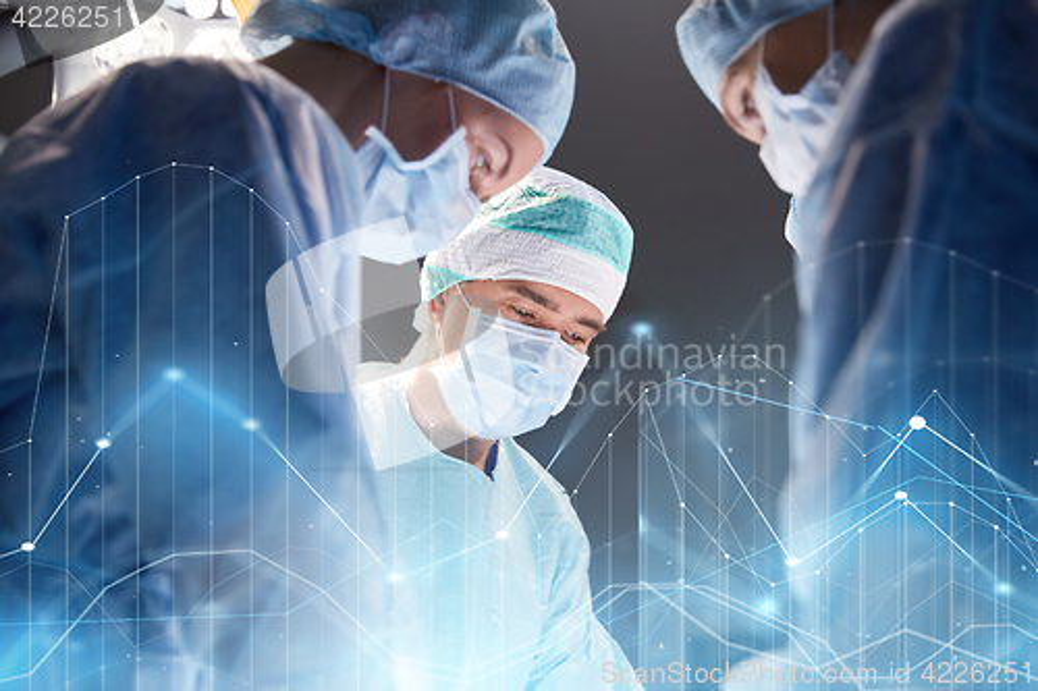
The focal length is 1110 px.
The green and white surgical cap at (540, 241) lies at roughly 43.8 inches from the camera.
